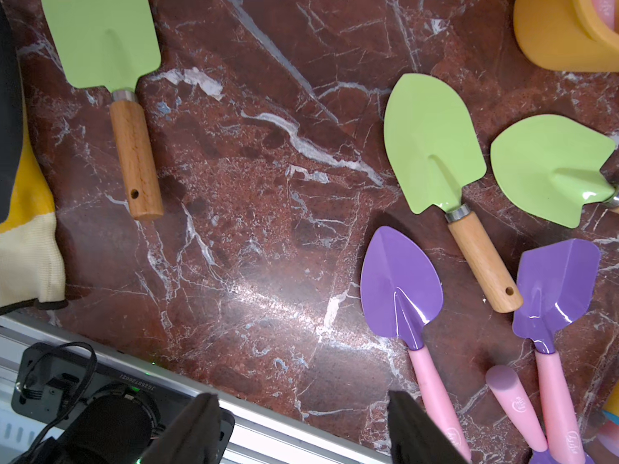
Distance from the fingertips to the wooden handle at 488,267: 20 cm.
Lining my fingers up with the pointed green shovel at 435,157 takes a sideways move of 11 cm to the right.
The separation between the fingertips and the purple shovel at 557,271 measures 26 cm.
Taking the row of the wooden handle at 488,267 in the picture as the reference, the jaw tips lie below it.
